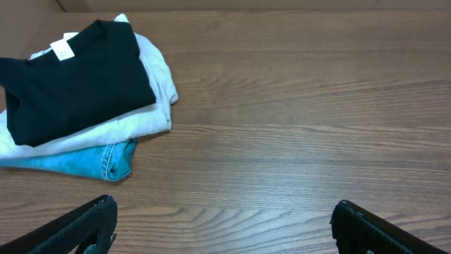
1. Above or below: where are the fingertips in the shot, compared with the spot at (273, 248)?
Above.
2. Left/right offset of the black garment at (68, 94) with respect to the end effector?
Left by 25.8 cm.
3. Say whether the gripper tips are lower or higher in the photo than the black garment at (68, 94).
Lower.
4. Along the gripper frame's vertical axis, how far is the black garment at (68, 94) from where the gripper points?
Down by 4.3 cm.
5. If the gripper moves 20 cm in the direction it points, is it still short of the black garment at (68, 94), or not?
Yep.
